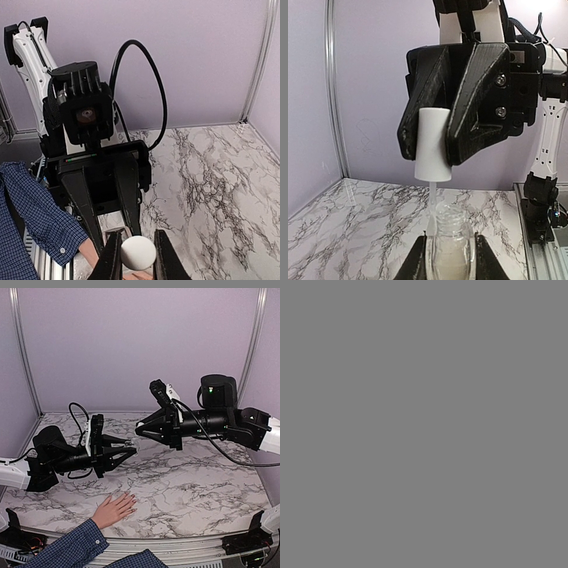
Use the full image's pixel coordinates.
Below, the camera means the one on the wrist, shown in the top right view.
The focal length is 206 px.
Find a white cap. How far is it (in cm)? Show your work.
Position in the image: (433, 143)
Edge pixels: (432, 107), (432, 182)
Size in pixels = 182 − 107 = 75 px
Actual size ≈ 3.1 cm
Distance from the camera = focal length × actual size / size in pixels = 206 × 3.1 / 75 = 8.5 cm
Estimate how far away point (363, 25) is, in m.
0.67
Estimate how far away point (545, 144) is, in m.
0.45
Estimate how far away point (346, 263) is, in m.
0.38
